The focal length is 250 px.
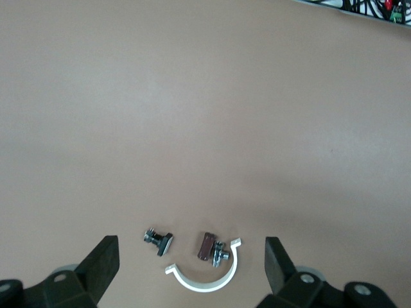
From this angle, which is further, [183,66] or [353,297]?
[183,66]

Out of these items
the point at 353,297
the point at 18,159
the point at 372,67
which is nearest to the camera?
the point at 353,297

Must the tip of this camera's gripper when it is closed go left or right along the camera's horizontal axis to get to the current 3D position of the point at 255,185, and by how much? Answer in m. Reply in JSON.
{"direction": "right", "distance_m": 0.126}

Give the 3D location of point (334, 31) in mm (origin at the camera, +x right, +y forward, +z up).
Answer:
(288, 560, 284)

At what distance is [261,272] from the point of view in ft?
2.019

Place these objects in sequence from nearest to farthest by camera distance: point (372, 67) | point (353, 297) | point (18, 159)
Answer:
point (353, 297)
point (372, 67)
point (18, 159)

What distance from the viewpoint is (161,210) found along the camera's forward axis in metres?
0.611

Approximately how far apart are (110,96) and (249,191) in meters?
0.403

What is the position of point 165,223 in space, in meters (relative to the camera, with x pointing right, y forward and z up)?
(-0.102, 0.613, -0.165)

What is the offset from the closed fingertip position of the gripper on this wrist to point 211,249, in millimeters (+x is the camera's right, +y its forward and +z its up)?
(20, 445, -167)

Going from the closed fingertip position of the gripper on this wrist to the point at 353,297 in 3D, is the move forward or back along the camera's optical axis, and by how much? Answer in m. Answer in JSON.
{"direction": "back", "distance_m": 0.072}

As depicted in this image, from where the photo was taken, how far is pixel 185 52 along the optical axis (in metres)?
0.575

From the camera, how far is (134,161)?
1.976 ft

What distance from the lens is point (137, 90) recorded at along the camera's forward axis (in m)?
0.587

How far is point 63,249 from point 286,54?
0.727 metres

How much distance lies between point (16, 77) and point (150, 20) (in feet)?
1.159

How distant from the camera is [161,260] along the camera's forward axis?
2.041 feet

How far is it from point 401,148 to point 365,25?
295 mm

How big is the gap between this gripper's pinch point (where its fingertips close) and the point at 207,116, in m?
0.450

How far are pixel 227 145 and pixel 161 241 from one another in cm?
28.0

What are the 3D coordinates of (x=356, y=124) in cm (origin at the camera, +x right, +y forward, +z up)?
(34.7, 57.6, 7.6)

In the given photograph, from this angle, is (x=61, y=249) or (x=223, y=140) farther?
(x=61, y=249)

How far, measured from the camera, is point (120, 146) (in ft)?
1.968

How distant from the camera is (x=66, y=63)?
1.925 ft

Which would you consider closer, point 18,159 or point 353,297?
point 353,297

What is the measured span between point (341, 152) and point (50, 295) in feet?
2.037

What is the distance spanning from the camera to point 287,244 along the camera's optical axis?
60.7 centimetres
